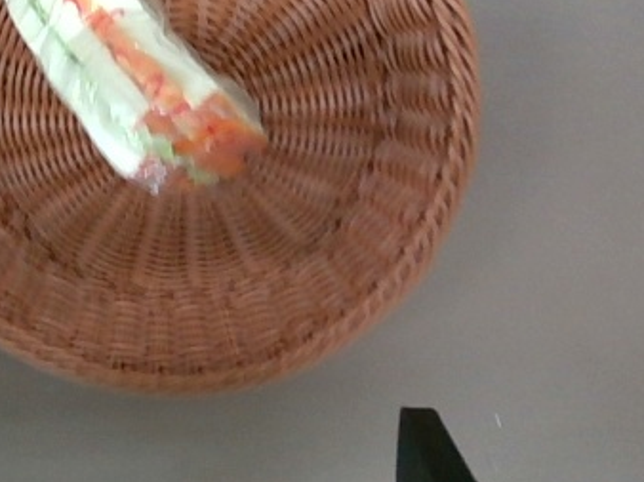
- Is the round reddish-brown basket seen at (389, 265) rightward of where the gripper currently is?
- Yes
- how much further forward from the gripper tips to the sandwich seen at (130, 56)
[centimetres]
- Around 13.9 centimetres
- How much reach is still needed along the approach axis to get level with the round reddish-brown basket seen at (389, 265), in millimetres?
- Around 205 millimetres
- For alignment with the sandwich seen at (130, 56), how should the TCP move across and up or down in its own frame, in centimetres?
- Left 3.0 centimetres; up 7.9 centimetres
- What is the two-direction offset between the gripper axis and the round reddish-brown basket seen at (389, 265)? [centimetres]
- Right 8.8 centimetres; down 2.4 centimetres
